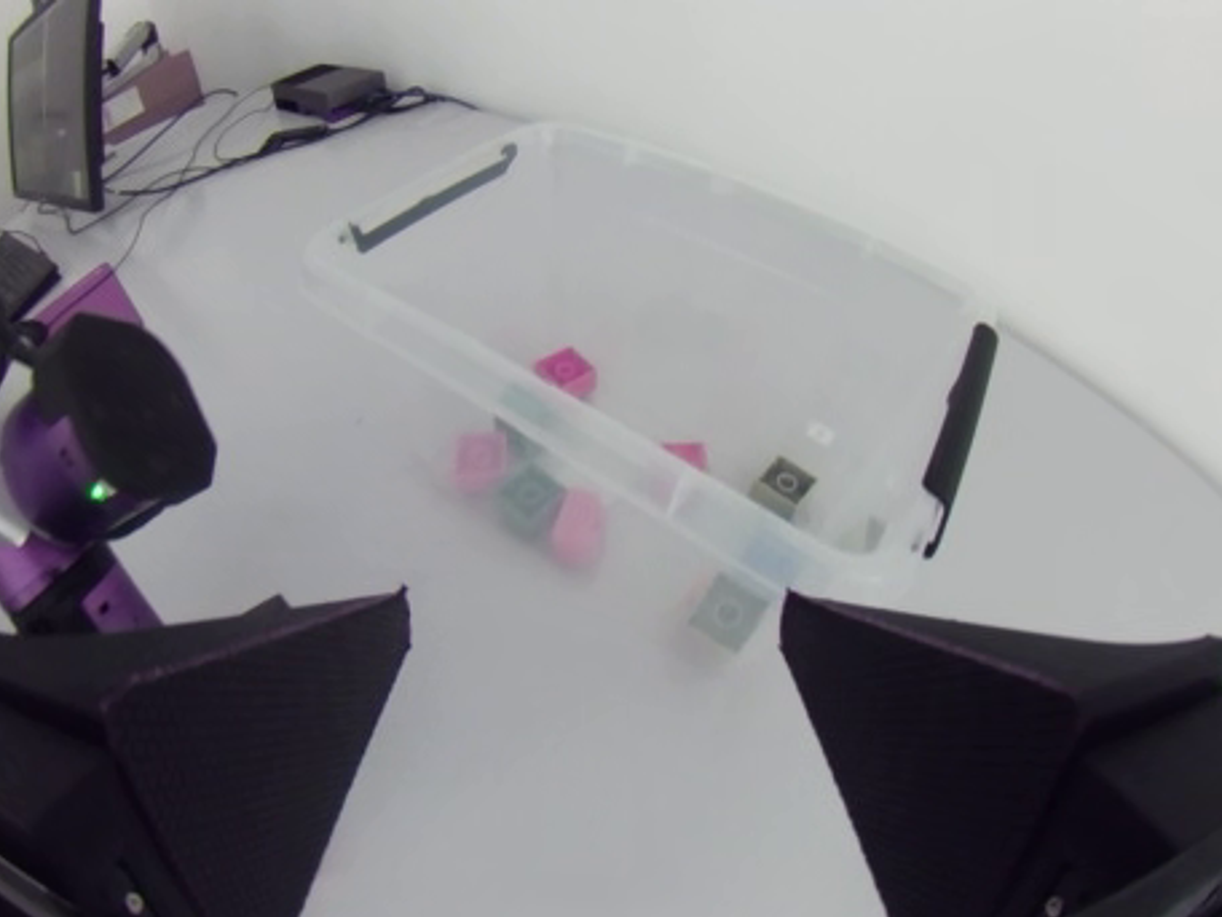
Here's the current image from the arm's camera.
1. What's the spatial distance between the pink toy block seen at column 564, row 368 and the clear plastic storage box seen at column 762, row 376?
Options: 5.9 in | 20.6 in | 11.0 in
5.9 in
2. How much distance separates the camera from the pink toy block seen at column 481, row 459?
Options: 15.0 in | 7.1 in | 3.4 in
15.0 in
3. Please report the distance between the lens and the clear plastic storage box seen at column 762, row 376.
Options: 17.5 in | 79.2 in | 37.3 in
17.5 in
